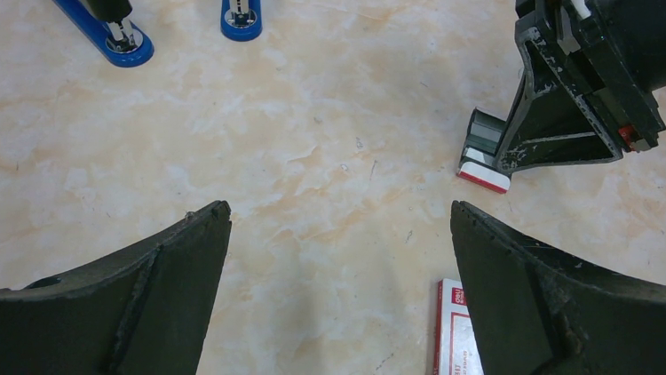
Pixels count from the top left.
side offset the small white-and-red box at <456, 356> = 6.8 centimeters to the right.
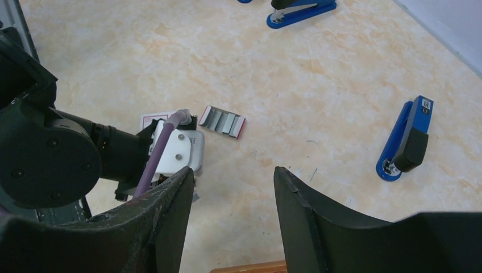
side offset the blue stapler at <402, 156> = 22.7 centimeters to the right.
